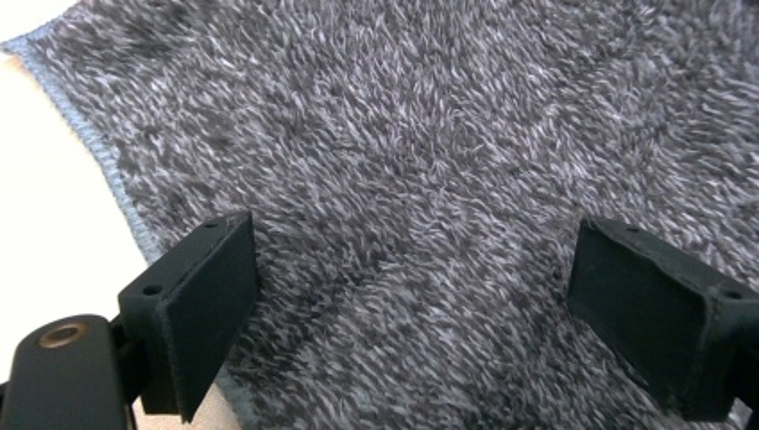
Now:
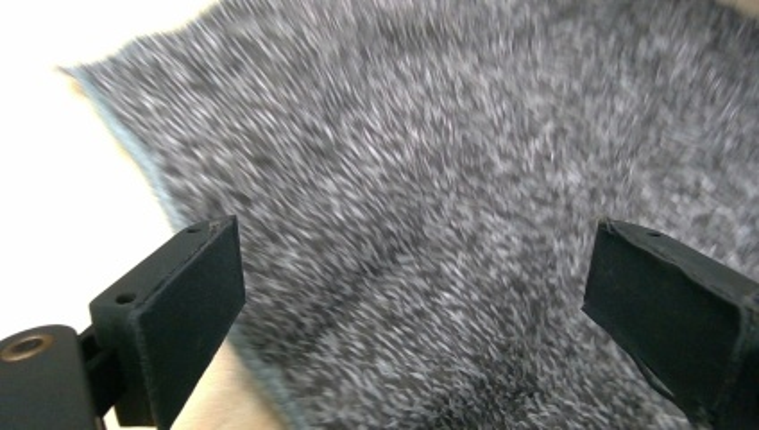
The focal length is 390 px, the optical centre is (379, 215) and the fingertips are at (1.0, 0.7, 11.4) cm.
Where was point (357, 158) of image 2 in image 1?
[333, 139]
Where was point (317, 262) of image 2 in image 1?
[293, 266]
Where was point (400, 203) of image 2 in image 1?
[381, 201]
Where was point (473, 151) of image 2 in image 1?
[466, 135]
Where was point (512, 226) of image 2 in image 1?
[511, 228]
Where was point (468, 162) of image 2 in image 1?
[460, 149]
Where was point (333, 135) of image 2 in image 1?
[304, 104]
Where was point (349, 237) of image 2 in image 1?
[329, 238]
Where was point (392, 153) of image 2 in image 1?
[376, 133]
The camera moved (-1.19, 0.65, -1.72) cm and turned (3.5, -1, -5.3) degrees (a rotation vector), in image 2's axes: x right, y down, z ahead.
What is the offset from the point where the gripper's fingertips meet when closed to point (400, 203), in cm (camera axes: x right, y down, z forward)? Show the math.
Same point in image 1: (381, 201)
Lens distortion: small
Without the rotation = (381, 201) rotated by (-3.5, 1, 5.3) degrees = (388, 225)
Parallax in y = 225 - 203 = 22 px
Pixels from centre = 225 - 215 = 10 px
Depth = (focal length · move down - pixels from centre · move ahead) / parallax = (390 · 0.65 - 10 · (-1.72)) / 22 = (253.5 - (-17.2)) / 22 = 270.7 / 22 = 12.3 cm
Right of the camera = (x - centre x) · depth / focal length = (400 - 379) · 12.3 / 390 = 0.7 cm
Down from the camera = (y - centre y) · depth / focal length = (203 - 215) · 12.3 / 390 = -0.4 cm
Offset = (right, down, depth) - fingertips = (0.7, -0.4, 12.3) - (1.0, 0.7, 11.4) = (-0.3, -1.1, 0.9) cm
Is that point where the fingertips would close? maybe
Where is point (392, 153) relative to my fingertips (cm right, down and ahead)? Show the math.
Same point in image 1: (376, 133)
Lens distortion: small
Without the rotation = (376, 133) rotated by (-3.5, 1, 5.3) degrees = (389, 158)
Parallax in y = 158 - 153 = 5 px, too small to triangulate
Depth by eye ≈ 14.1 cm
Right of the camera = (x - centre x) · depth / focal length = (392 - 379) · 14.1 / 390 = 0.5 cm
Down from the camera = (y - centre y) · depth / focal length = (153 - 215) · 14.1 / 390 = -2.2 cm
Offset = (right, down, depth) - fingertips = (0.5, -2.2, 14.1) - (1.0, 0.7, 11.4) = (-0.5, -2.9, 2.7) cm
Is that point where the fingertips would close? no
